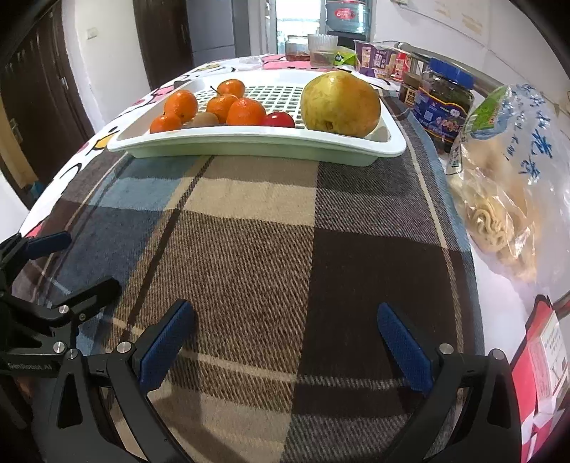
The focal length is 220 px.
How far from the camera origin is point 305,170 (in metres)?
0.176

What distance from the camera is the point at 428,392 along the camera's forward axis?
48 mm

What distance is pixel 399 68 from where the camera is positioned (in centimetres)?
43.8

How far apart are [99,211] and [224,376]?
0.627 ft

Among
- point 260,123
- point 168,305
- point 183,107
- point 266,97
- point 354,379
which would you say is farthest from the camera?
point 266,97

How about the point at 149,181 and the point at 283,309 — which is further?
the point at 149,181

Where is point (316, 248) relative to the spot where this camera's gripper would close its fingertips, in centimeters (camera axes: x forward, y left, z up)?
(0.3, -1.9, 3.0)

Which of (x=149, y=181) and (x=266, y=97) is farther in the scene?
(x=266, y=97)

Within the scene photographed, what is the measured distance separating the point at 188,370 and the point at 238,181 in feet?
0.458

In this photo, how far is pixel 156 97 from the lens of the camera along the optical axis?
38.8 centimetres

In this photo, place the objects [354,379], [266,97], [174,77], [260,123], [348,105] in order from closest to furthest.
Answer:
[354,379]
[348,105]
[260,123]
[266,97]
[174,77]

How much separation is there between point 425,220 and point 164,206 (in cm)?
20.8

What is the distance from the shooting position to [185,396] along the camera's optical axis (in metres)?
0.080

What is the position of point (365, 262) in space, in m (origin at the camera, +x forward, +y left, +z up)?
(0.126, -0.050, -0.015)

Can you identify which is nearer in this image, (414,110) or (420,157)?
(420,157)

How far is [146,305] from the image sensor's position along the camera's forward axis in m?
0.109

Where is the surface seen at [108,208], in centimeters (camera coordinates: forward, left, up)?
(15.9, 16.7, 2.8)

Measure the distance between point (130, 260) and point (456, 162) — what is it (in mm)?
286

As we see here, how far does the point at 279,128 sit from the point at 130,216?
0.141m

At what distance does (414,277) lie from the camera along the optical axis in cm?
11.9

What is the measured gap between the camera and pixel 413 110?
0.721 ft

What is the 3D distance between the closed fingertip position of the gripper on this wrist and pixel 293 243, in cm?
3.4

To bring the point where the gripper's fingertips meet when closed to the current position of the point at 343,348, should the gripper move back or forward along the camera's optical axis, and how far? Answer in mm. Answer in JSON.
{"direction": "back", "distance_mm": 32}

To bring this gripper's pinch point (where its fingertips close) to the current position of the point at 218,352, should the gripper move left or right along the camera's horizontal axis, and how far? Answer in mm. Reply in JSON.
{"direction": "left", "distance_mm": 34}

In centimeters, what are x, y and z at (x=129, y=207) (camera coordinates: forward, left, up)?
(15.8, 13.5, 2.7)

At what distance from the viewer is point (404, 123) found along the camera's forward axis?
0.788ft

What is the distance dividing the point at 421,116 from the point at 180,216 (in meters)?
0.287
